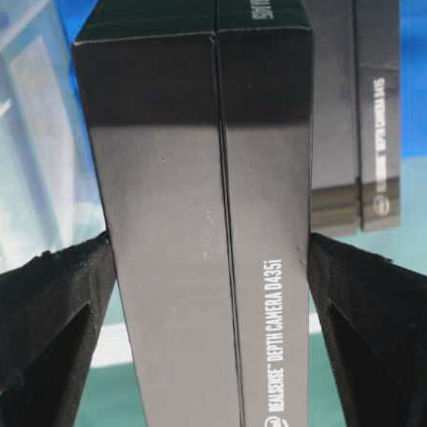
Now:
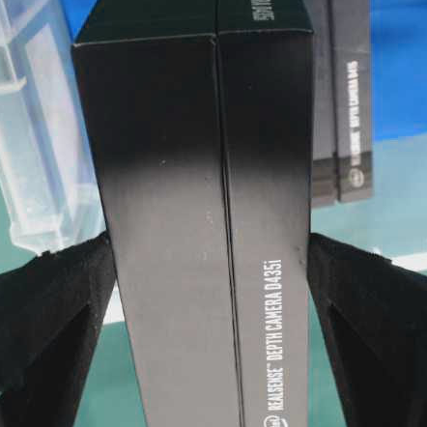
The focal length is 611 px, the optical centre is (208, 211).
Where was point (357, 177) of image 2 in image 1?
[383, 204]
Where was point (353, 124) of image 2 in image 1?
[378, 147]
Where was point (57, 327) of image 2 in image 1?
on the gripper
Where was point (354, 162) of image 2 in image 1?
[379, 189]
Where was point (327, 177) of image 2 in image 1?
[350, 204]
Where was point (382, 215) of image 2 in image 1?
[408, 245]
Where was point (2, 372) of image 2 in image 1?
on the gripper
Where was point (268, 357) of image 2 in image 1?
moved
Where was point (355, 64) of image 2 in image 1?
[382, 81]
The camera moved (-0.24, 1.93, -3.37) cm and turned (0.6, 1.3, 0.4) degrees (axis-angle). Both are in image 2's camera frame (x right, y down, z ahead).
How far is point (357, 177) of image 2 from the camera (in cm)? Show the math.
Match in image 1: (383, 204)
Lens distortion: small
With the camera's turn undone = (383, 204) rotated by (-0.6, -1.3, -0.4) degrees = (368, 209)
Disparity in y = 209 - 177 = 32 px
Pixels from centre = 209 - 211 = -2 px
Depth = (focal length · move down - pixels from centre · move ahead) / disparity = (611 · 1.93 - (-2) · (-3.37)) / 32 = (1179.23 - 6.74) / 32 = 1172.49 / 32 = 36.6 cm
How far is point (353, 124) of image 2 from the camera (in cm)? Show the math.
Match in image 1: (378, 147)
Lens distortion: small
With the camera's turn undone = (378, 147) rotated by (-0.6, -1.3, -0.4) degrees = (363, 153)
Disparity in y = 153 - 124 = 29 px
Pixels from centre = 153 - 211 = -58 px
Depth = (focal length · move down - pixels from centre · move ahead) / disparity = (611 · 1.93 - (-58) · (-3.37)) / 29 = (1179.23 - 195.46) / 29 = 983.77 / 29 = 33.9 cm
